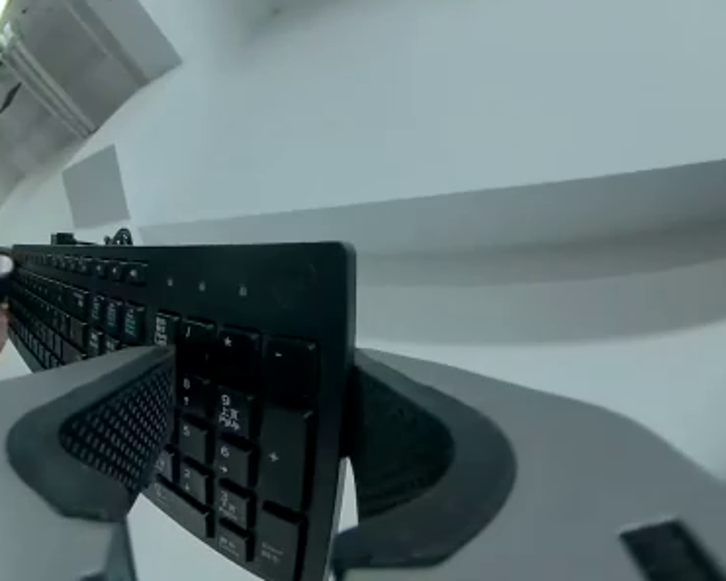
Tell me if the keyboard at x=241, y=394 is nearer to the camera than 200 millimetres. Yep.
Distance from camera to the surface at x=89, y=233 minus distance to the surface at x=261, y=267: what is it? 508 millimetres.
Is it the case that the surface at x=184, y=137 is closer to the camera than the surface at x=449, y=388? Nope.
I'd like the distance from the camera to the surface at x=214, y=450. 107 millimetres.
Which is farther out, the surface at x=149, y=65 or the surface at x=124, y=366? The surface at x=149, y=65.
need distance the keyboard at x=241, y=394 to the surface at x=261, y=267 47 millimetres.
